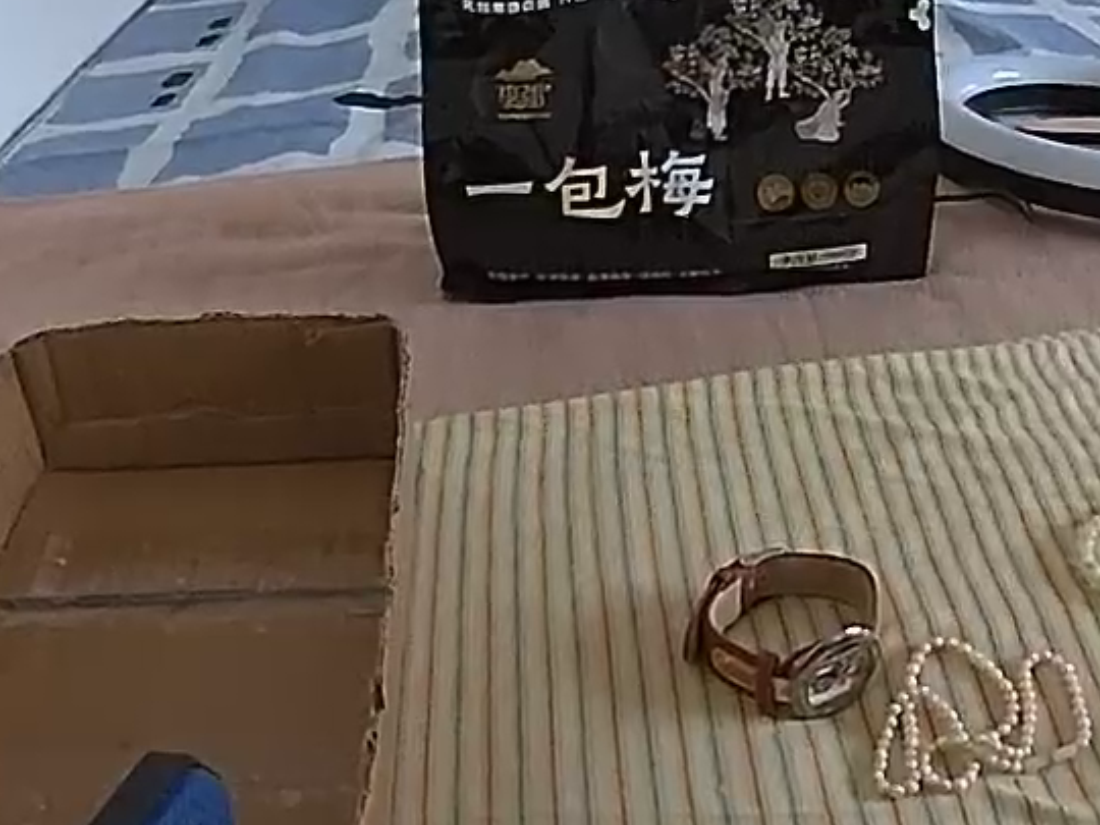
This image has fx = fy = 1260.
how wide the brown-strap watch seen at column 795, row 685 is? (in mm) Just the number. 57
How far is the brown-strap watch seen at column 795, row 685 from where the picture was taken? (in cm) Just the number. 36.6
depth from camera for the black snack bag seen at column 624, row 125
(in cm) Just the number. 55.9
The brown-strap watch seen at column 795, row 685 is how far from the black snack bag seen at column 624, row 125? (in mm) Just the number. 294
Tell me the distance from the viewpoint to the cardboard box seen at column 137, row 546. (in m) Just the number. 0.419
